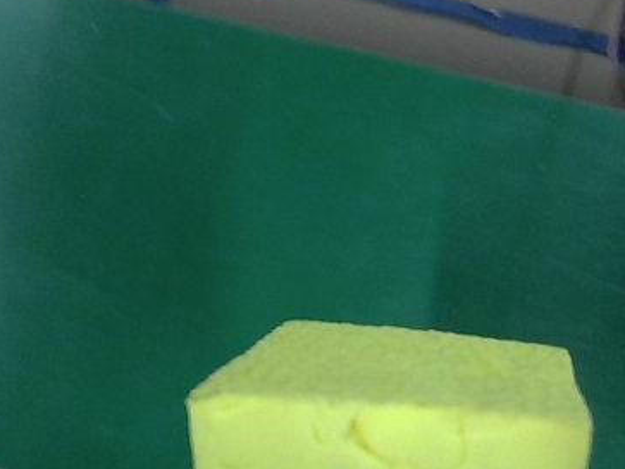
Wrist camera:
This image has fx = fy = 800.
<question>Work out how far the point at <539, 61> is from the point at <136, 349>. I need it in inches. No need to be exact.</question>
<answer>Straight line: 7 in.</answer>
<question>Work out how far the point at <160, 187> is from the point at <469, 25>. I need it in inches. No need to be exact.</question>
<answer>Straight line: 6 in.</answer>
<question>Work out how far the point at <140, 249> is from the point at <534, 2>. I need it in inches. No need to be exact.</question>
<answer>Straight line: 7 in.</answer>
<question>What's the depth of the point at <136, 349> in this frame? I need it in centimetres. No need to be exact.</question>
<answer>The camera is 24 cm from the point at <136, 349>.</answer>
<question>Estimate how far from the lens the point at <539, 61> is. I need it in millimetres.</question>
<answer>308 mm, roughly.</answer>
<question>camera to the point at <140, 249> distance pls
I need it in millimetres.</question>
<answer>It's 240 mm away.</answer>
